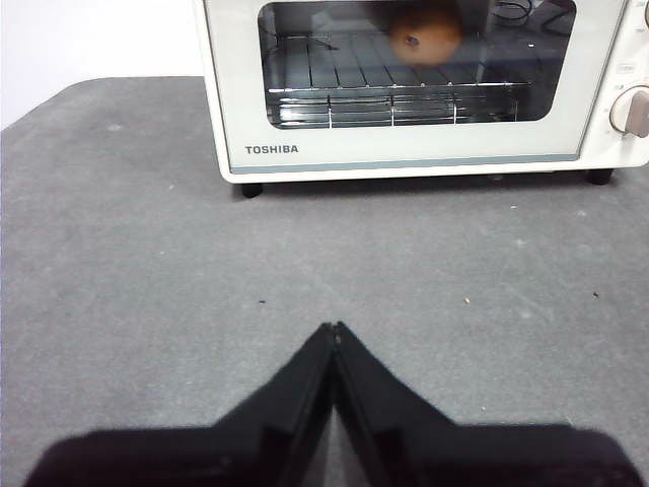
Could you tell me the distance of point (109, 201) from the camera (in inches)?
16.06

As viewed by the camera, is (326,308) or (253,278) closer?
(326,308)

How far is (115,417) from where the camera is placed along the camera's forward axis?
232 mm

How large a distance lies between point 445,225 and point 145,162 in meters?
0.31

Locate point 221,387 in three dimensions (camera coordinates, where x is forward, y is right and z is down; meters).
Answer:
(0.246, -0.059, 0.076)

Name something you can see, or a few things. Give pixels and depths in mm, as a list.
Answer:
- oven (406,153): 377 mm

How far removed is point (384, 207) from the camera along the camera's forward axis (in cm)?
39.1

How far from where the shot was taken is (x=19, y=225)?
377mm

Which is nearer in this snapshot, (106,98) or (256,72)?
(256,72)

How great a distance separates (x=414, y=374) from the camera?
250 mm

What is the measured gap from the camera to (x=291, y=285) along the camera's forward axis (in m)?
0.31

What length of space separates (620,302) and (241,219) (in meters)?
0.28

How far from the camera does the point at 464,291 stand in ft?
0.99

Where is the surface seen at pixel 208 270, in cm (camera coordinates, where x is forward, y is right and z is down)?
(32.6, -8.7, 1.9)

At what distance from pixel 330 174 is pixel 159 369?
0.656ft

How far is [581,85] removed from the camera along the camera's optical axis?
350 millimetres

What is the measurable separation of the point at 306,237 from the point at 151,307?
122mm

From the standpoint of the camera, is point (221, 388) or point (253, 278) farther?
point (253, 278)
